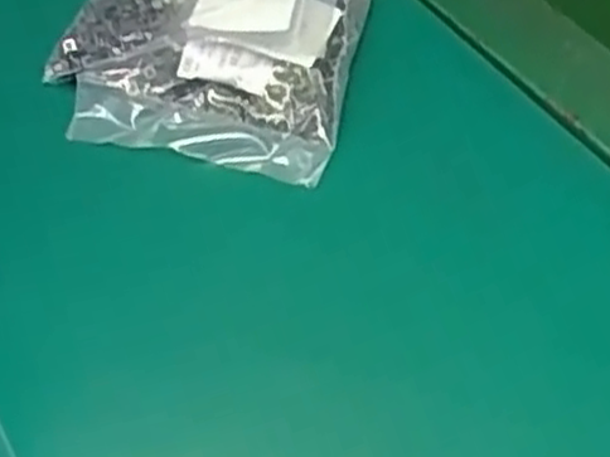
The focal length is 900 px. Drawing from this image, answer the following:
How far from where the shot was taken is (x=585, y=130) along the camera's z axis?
0.445 m

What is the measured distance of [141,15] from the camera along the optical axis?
478 millimetres

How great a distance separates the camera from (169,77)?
453 mm

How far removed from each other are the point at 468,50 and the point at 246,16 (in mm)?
118

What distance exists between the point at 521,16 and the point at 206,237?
207 mm

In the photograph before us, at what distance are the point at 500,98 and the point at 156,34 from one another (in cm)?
17.6

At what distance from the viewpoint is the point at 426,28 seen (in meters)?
0.486

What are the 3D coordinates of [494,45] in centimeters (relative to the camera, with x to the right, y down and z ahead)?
(10.1, -9.6, 49.5)

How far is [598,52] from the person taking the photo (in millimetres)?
476

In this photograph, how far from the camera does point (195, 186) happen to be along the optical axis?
0.456 m

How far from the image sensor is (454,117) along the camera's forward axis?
1.542ft

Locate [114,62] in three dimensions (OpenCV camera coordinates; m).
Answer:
(-0.095, -0.082, 0.456)

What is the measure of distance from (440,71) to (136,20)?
158 mm

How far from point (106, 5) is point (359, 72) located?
0.138 meters

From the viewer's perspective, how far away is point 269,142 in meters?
0.442

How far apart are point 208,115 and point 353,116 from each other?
0.233 ft

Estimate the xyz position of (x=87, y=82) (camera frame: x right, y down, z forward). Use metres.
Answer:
(-0.109, -0.072, 0.457)

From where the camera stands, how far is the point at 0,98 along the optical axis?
40.57 inches
